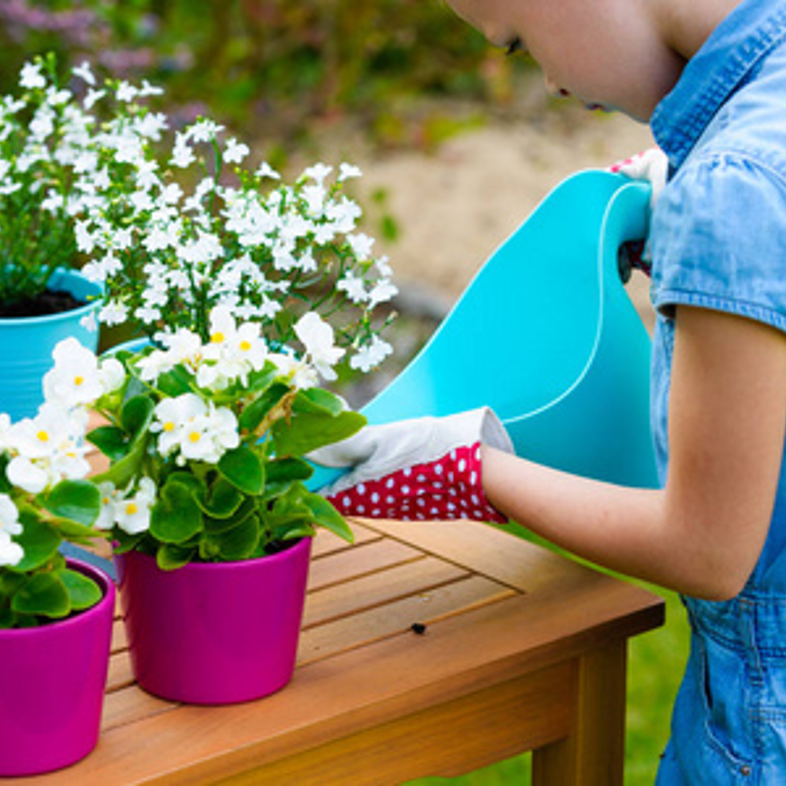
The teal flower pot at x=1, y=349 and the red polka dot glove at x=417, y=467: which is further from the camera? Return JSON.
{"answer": "teal flower pot"}
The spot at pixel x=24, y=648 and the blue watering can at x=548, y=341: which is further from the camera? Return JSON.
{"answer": "blue watering can at x=548, y=341"}
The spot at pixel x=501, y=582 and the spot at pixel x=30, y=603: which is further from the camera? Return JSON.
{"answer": "spot at pixel x=501, y=582"}
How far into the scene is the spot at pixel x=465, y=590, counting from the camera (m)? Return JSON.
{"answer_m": 1.64}
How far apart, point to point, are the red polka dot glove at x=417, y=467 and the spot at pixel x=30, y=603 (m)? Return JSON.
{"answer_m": 0.27}
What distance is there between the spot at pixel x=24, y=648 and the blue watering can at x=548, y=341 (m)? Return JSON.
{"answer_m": 0.54}
